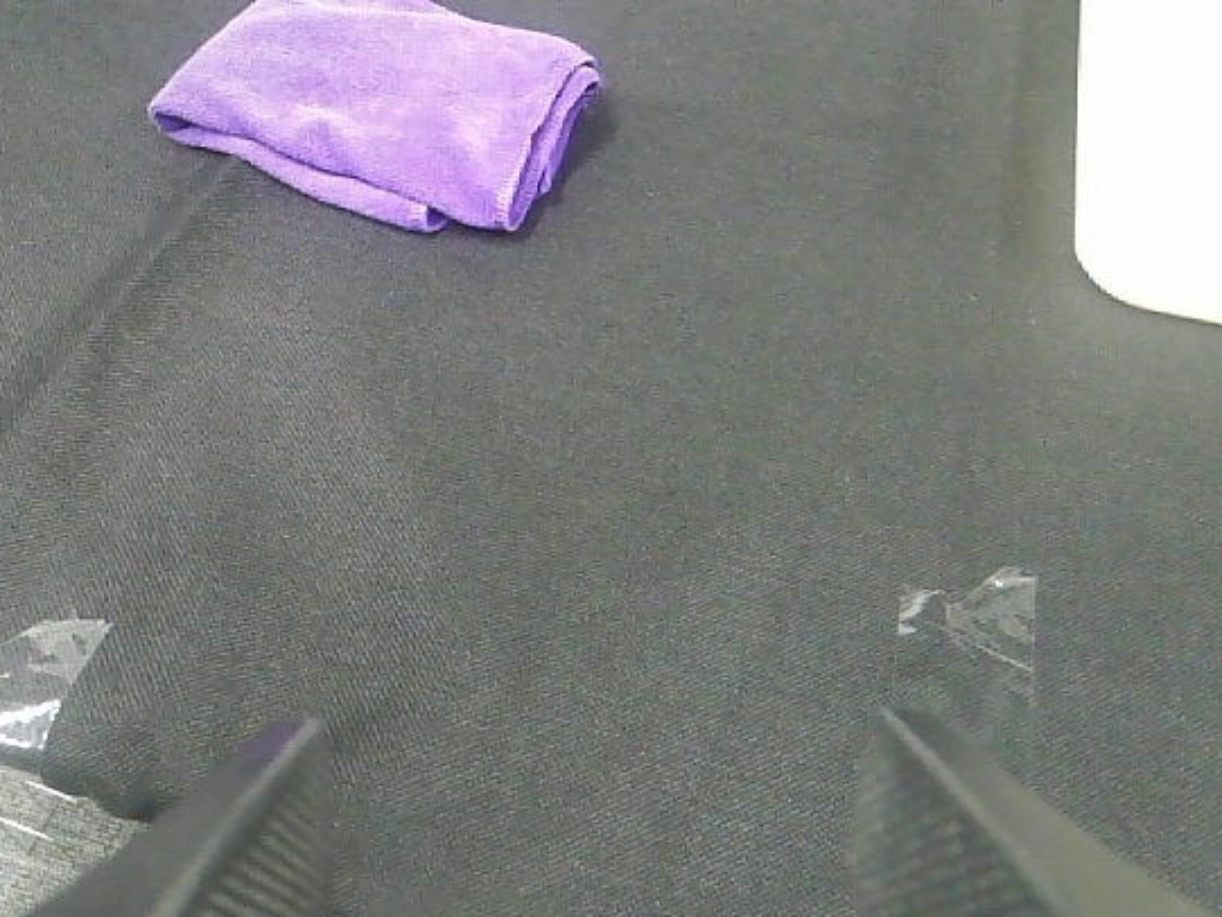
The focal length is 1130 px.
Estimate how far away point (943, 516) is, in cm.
40.3
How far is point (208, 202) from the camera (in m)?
0.490
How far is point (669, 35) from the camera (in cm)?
56.5
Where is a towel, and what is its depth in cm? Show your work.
Pixel: (389, 107)
Edge pixels: (198, 52), (563, 156)
Apparent span = √((563 − 198)² + (156 − 52)²) = 380 px
Physical span ≈ 17.5 cm
Distance = focal length × physical span / apparent span = 1130 × 17.5 / 380 = 52.0 cm
